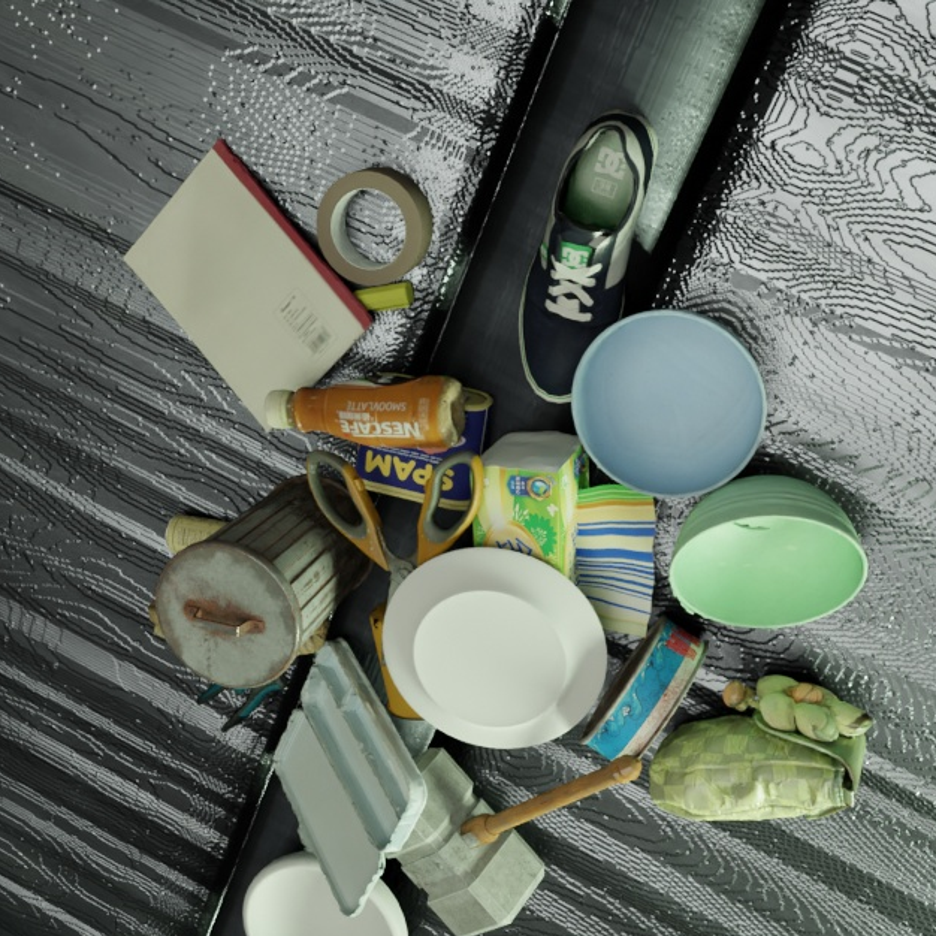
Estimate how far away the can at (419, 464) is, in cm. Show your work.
Edge pixels: (366, 381), (493, 403)
Physical size parallel to the image plane ~ 11.1 cm
Size in the image = sqrt((493 - 366)**2 + (403 - 381)**2) = 129 px
Focal length ~ 1370 px
Distance from the camera = focal length * physical size / size in the image = 1370 * 11.1 / 129 = 117.9 cm
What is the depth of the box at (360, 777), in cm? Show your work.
Edge pixels: (330, 640), (354, 913)
Physical size parallel to the image plane ~ 25.7 cm
Size in the image = sqrt((354 - 330)**2 + (913 - 640)**2) = 274 px
Distance from the camera = focal length * physical size / size in the image = 1370 * 25.7 / 274 = 128.5 cm
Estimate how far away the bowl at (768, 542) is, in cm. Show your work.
Edge pixels: (670, 561), (868, 561)
Physical size parallel to the image plane ~ 15.7 cm
Size in the image = 868 - 670 = 198 px
Distance from the camera = focal length * physical size / size in the image = 1370 * 15.7 / 198 = 108.6 cm
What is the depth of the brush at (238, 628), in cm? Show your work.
Edge pixels: (148, 618), (326, 638)
Physical size parallel to the image plane ~ 17.2 cm
Size in the image = sqrt((326 - 148)**2 + (638 - 618)**2) = 179 px
Distance from the camera = focal length * physical size / size in the image = 1370 * 17.2 / 179 = 131.6 cm
